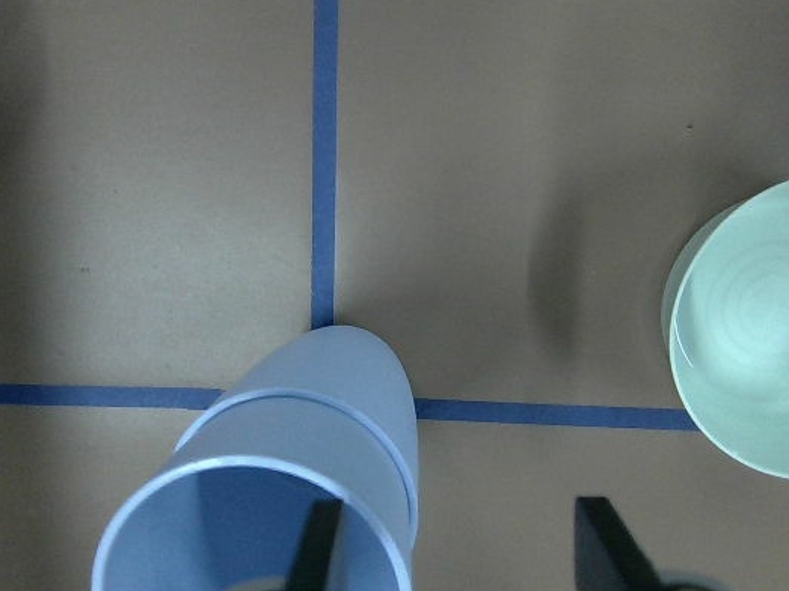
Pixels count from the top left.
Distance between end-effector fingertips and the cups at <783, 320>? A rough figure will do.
21 cm.

